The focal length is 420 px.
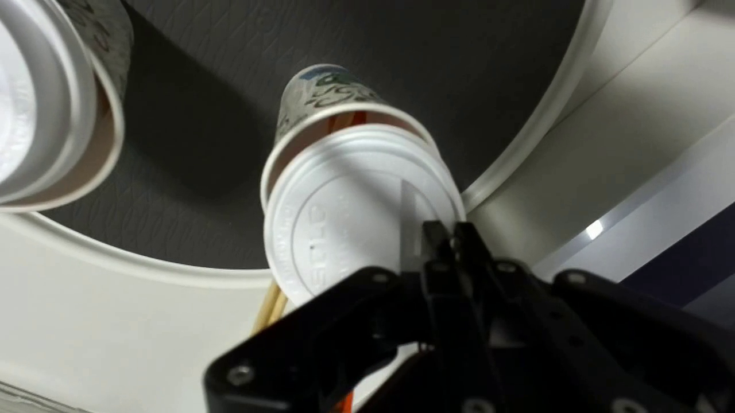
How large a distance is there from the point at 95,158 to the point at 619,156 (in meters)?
0.338

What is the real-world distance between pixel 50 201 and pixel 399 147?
0.453 feet

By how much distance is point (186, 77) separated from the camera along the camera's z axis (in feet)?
0.851

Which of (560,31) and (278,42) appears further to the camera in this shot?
(560,31)

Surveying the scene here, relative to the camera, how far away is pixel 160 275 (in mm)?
329

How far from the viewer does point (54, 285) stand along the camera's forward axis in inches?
13.23

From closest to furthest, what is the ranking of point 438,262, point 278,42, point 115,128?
point 438,262 → point 115,128 → point 278,42

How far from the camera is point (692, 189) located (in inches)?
12.45

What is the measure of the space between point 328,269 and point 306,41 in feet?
0.518

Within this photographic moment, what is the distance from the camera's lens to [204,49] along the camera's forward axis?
0.252 metres

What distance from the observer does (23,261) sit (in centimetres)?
31.7

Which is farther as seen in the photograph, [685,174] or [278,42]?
[685,174]

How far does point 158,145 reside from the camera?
27.9 cm

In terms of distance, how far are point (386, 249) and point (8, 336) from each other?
1.224ft

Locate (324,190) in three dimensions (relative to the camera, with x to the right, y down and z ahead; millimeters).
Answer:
(-19, -7, 168)

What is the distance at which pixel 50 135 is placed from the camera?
5.34 inches

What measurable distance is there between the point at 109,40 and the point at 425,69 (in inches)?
7.45

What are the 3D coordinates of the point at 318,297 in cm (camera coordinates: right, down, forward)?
(-1.4, 2.4, 11.1)

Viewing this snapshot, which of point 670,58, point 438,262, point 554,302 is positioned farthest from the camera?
point 670,58

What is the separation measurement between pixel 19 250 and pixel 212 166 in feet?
0.524

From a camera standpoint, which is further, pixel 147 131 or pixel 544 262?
pixel 544 262

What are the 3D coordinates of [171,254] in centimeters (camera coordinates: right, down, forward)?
(-15.5, 3.6, 32.9)

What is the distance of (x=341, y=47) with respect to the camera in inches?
10.67
